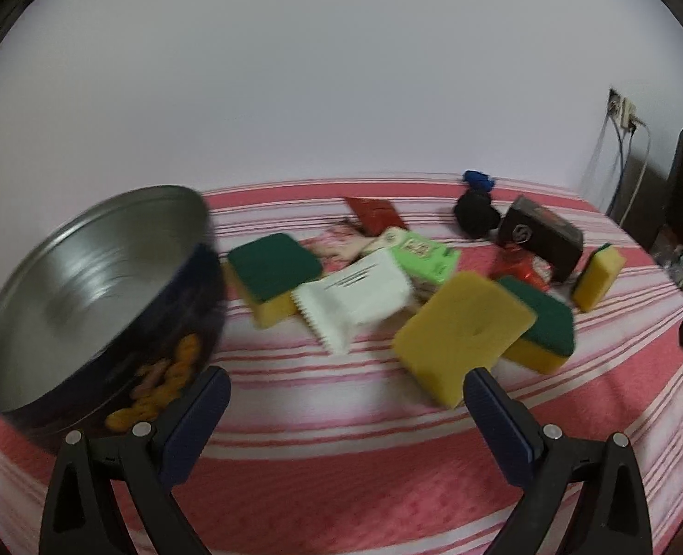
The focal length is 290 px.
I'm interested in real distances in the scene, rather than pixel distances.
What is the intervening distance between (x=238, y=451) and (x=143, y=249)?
0.710 ft

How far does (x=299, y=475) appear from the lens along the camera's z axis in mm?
118

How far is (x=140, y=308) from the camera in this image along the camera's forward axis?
0.194 m

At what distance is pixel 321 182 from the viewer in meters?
0.399

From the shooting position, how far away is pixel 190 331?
0.454 feet

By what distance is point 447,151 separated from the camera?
0.417 metres

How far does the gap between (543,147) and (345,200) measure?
49.2cm

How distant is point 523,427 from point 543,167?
2.056ft

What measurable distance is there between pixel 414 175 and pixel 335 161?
0.132 meters

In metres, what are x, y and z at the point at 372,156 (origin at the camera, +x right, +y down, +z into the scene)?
(0.047, -0.183, 0.405)

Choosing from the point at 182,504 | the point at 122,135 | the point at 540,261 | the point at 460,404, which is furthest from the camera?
the point at 122,135

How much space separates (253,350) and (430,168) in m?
0.403

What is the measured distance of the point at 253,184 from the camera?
1.297 ft

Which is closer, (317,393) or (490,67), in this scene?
(317,393)

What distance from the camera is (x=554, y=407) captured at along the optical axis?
138 millimetres

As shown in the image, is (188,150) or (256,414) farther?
(188,150)

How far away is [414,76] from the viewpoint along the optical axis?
1.058ft

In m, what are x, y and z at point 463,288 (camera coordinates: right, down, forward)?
(0.070, 0.006, 0.154)

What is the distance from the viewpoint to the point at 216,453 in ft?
0.403

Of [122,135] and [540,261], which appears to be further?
[122,135]

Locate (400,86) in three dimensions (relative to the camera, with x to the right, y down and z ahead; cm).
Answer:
(8.3, -27.2, 33.2)

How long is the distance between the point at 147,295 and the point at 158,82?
286 millimetres

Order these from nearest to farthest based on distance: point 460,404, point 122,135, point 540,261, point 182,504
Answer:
point 182,504 < point 460,404 < point 540,261 < point 122,135
